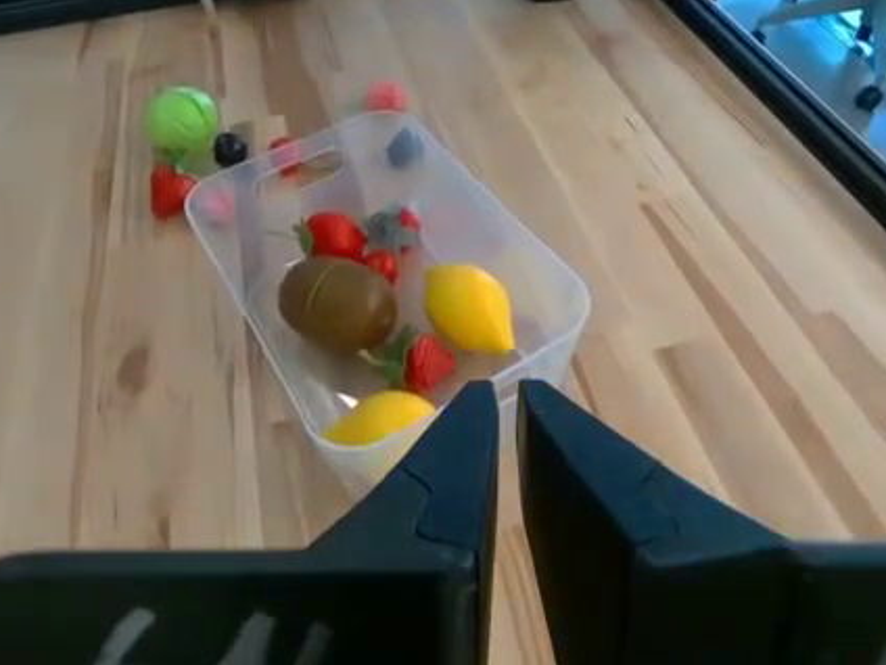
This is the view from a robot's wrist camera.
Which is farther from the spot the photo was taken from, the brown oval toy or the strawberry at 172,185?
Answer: The strawberry
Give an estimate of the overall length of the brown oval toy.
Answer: 6.4cm
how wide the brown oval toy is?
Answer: 4.5cm
